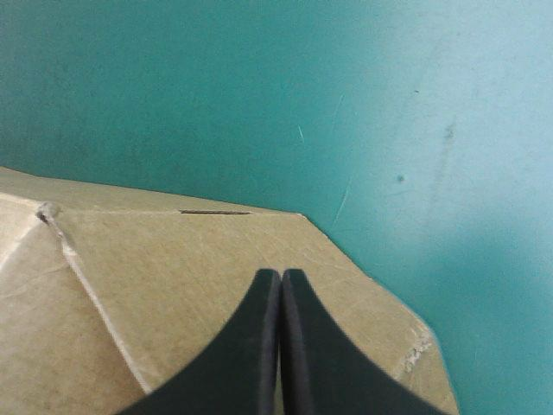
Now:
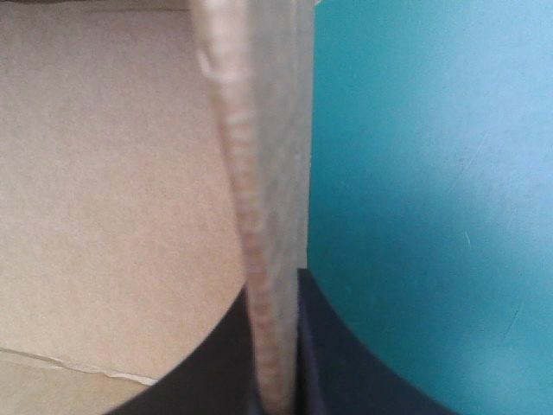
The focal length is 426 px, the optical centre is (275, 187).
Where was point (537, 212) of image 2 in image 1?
[346, 107]
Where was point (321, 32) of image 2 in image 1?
out of view
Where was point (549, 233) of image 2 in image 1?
[357, 127]
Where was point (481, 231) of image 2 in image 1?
[302, 133]
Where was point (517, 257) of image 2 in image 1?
[331, 154]
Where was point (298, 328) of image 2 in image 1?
on the gripper
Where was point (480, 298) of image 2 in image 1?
[304, 199]
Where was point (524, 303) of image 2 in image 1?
[339, 197]
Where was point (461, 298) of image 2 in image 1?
[288, 201]
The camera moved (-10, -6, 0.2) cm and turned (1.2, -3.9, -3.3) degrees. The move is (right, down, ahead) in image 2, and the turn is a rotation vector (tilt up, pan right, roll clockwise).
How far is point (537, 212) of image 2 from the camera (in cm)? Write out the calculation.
Same point in image 1: (346, 107)
Lens distortion: small
Without the rotation = (346, 107) rotated by (-1.2, 3.9, 3.3) degrees = (380, 120)
Disparity in x = 380 - 537 = -157 px
Pixels from centre = 380 - 275 = 105 px
Depth = (focal length * move right - pixels from centre * move ahead) / disparity = (426 * (-10) - 105 * 0.2) / (-157) = (-4260 - 21) / (-157) = -4281 / (-157) = 27.3 cm
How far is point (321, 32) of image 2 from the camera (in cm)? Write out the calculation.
Same point in image 1: out of view, so can't triangulate
Depth by eye: about 36.7 cm
